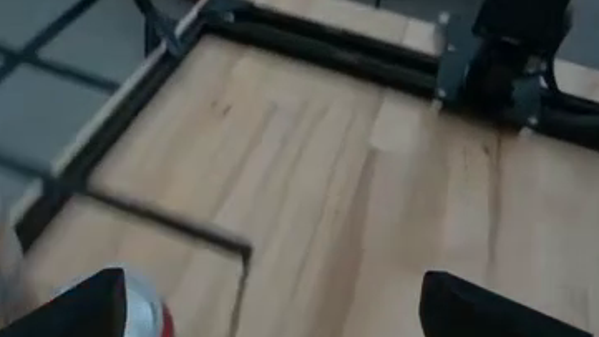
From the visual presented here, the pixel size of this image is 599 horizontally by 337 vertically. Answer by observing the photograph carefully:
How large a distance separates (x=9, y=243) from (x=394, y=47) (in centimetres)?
58.6

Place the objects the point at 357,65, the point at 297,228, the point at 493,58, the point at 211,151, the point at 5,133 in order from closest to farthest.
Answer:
the point at 297,228, the point at 211,151, the point at 493,58, the point at 357,65, the point at 5,133

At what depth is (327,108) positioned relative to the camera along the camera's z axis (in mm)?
653

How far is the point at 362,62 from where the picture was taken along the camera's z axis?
2.321ft

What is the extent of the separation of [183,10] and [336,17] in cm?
169.3

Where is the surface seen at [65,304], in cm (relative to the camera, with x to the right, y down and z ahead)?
(-3.6, 2.1, 7.8)

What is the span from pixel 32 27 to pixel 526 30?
2.059 meters

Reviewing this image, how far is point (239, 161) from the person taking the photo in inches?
22.22

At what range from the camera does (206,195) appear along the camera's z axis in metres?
0.524

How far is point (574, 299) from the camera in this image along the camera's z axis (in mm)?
513

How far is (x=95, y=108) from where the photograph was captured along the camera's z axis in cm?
184.0

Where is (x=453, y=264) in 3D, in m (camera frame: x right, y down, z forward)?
(0.143, 0.091, 0.517)

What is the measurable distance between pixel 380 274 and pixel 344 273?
1.33 inches

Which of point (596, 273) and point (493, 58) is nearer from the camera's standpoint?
point (596, 273)

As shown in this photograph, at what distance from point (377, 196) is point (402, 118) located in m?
0.139

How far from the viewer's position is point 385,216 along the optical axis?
545mm

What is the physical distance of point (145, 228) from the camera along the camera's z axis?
482mm

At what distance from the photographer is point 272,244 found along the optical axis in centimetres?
49.5

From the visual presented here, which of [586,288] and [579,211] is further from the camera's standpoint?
[579,211]

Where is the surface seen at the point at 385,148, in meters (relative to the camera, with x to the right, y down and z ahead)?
(0.094, -0.021, 0.618)

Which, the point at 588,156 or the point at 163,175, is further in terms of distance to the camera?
the point at 588,156

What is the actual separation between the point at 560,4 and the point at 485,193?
200 mm

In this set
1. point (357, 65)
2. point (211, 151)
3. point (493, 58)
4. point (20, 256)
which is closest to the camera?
point (20, 256)
